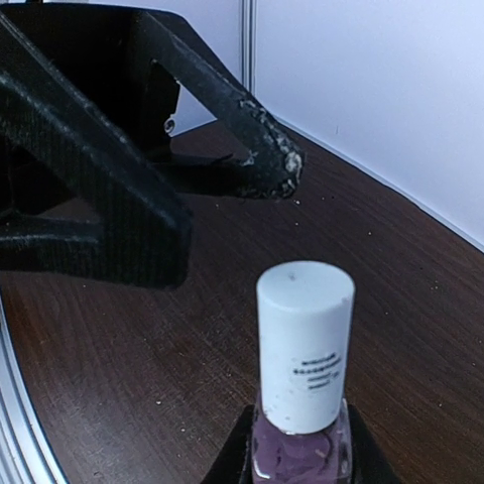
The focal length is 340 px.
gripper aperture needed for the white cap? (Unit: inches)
about 0.6 inches
